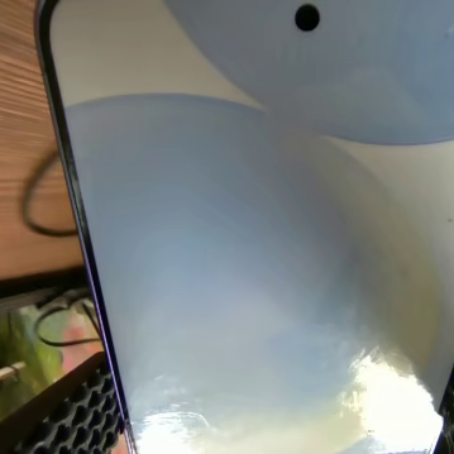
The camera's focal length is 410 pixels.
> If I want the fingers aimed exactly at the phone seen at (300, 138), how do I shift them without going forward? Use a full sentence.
In the plane normal to the approach direction, the tool must move to align with the phone seen at (300, 138) by 6 mm right and 57 mm up.
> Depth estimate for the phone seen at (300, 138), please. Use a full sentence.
The phone seen at (300, 138) is at a depth of 63 mm.
